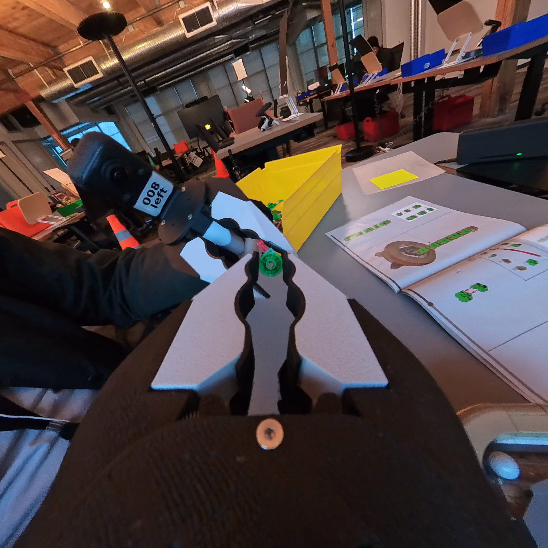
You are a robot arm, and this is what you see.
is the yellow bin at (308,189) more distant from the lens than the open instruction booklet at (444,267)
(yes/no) Yes
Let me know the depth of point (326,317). ~8.6 centimeters
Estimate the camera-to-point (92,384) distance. ~32.4 centimeters
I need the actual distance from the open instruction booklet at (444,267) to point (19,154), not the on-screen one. ~766.2 centimeters
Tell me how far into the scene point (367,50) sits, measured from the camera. ~264.8 centimeters
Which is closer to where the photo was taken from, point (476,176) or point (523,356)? Point (523,356)
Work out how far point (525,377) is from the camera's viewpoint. ~17.0 centimeters
